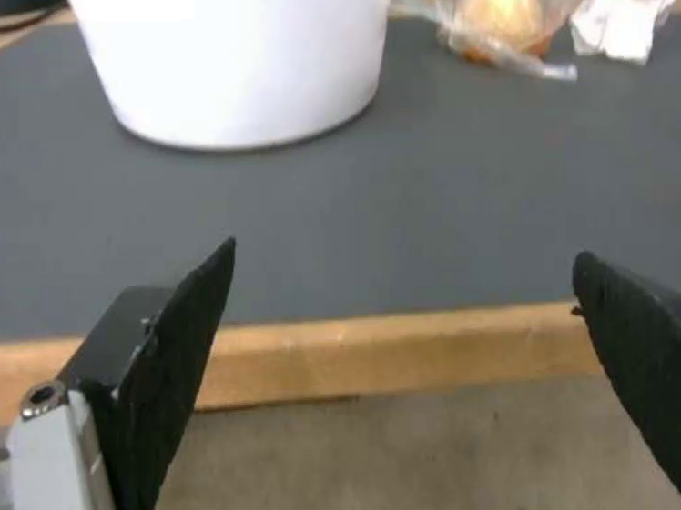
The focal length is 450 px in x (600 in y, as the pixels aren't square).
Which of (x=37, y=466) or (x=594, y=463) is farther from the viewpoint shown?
(x=594, y=463)

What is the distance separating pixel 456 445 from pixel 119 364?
1057 mm

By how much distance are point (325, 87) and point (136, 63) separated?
0.330 ft

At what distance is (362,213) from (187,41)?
108 millimetres

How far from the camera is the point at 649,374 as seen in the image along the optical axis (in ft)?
0.294

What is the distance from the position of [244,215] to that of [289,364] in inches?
2.86

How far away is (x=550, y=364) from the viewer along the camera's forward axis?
6.77 inches

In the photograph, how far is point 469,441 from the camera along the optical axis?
1.041 metres

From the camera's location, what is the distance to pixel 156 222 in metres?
0.216

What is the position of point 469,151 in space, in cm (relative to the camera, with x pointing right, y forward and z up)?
(7.8, 26.2, 4.7)

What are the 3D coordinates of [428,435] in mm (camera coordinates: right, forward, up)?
(216, 1062, -331)

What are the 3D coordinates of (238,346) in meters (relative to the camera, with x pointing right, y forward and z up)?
(-0.037, 0.166, -0.026)

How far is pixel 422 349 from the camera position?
0.168 m

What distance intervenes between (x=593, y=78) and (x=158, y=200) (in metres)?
0.329

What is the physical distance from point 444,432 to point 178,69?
0.980 metres

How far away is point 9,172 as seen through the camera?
0.252 m

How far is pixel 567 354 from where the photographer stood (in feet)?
0.558

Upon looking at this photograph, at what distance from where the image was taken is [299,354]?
168 mm

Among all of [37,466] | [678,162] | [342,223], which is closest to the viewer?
[37,466]

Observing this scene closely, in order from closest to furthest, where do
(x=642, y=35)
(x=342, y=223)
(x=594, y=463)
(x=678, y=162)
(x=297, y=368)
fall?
1. (x=297, y=368)
2. (x=342, y=223)
3. (x=678, y=162)
4. (x=642, y=35)
5. (x=594, y=463)

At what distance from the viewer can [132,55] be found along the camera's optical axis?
0.782 feet

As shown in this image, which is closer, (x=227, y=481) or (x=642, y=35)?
(x=642, y=35)

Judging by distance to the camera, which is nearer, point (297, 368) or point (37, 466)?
point (37, 466)
